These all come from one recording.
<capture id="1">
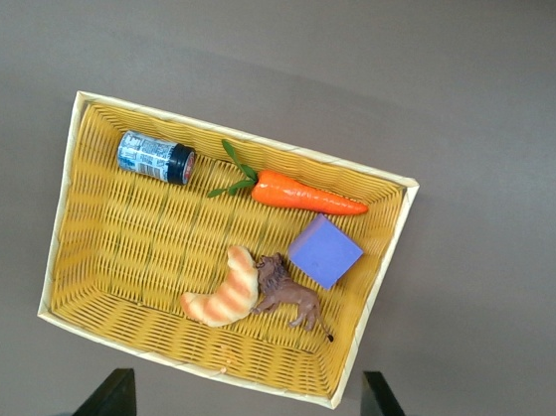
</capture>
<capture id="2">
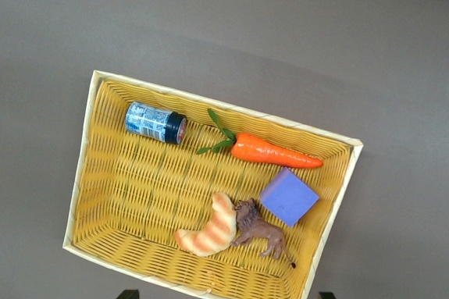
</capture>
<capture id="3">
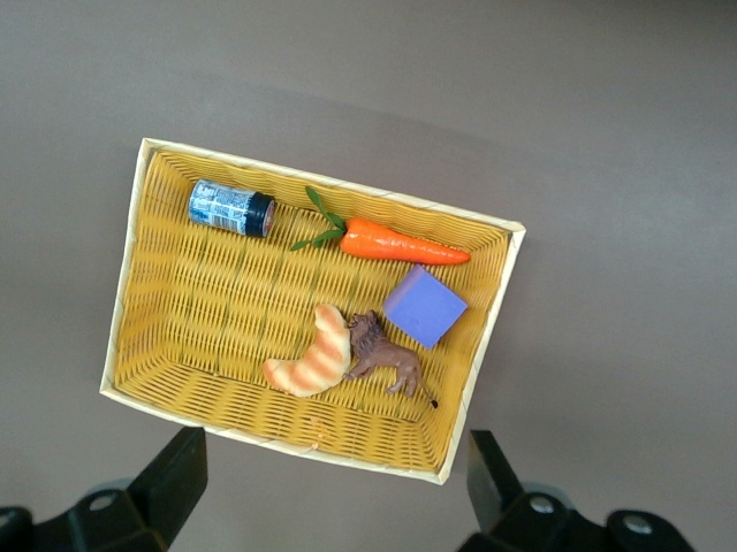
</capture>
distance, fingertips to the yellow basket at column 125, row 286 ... 389 mm
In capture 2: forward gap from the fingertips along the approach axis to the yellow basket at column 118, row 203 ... 355 mm
